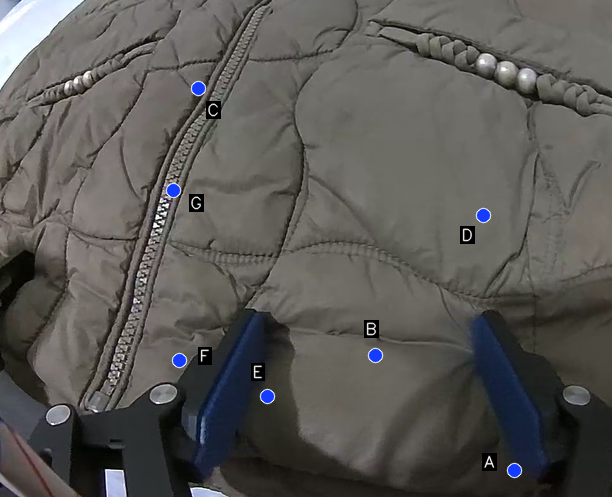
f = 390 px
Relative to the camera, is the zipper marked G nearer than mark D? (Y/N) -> N
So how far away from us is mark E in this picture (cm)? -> 10.6
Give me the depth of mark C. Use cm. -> 16.8
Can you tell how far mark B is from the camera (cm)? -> 10.5
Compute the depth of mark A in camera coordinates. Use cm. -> 8.5
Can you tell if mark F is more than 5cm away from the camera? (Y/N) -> Y
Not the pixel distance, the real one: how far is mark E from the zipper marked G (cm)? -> 8.3
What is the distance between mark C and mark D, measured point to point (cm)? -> 13.6
